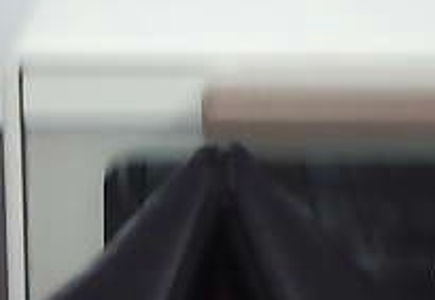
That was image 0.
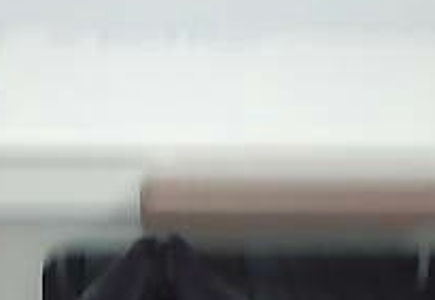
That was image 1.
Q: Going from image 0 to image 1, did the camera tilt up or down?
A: up
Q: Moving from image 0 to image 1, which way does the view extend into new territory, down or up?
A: up
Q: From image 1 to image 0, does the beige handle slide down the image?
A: no
